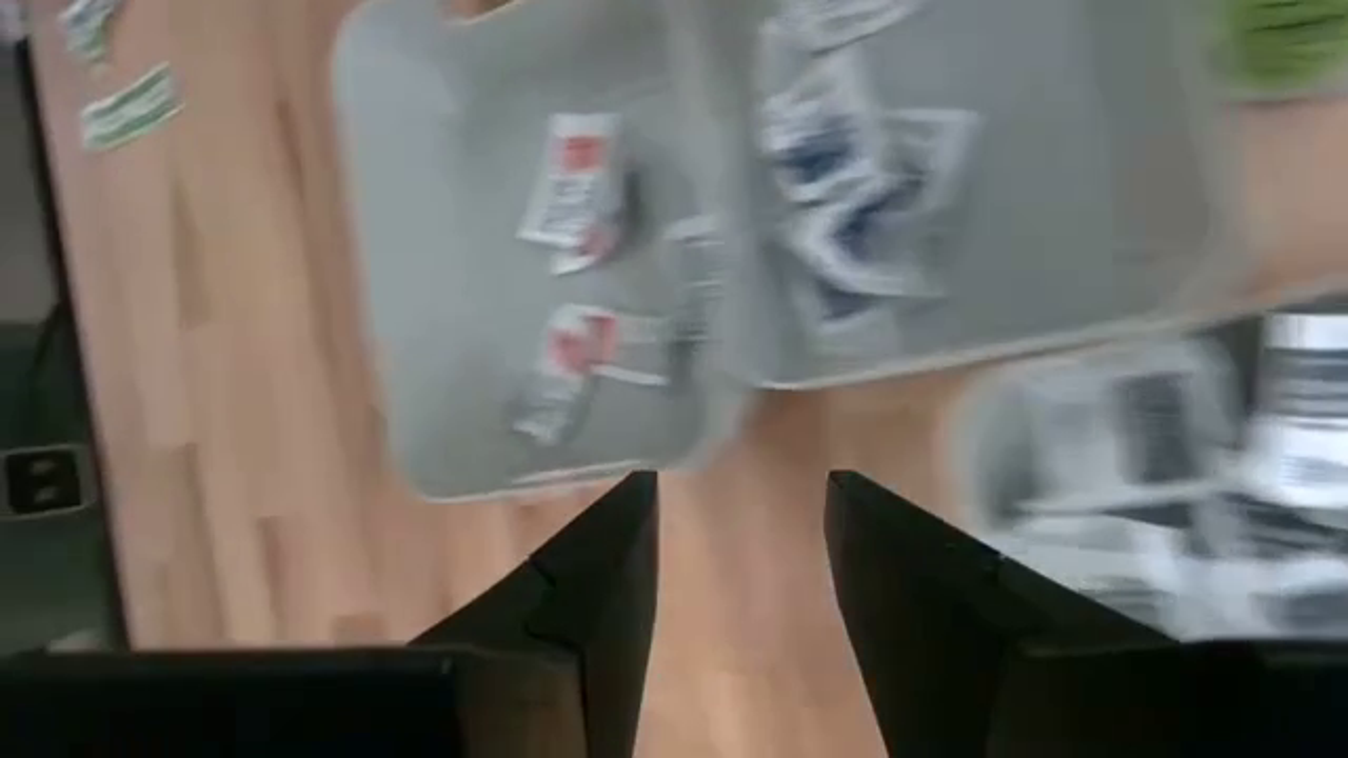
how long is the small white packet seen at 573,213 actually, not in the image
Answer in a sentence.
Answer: That's around 0.064 meters.
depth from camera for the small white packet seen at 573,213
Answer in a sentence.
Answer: It's roughly 0.309 meters from the lens.
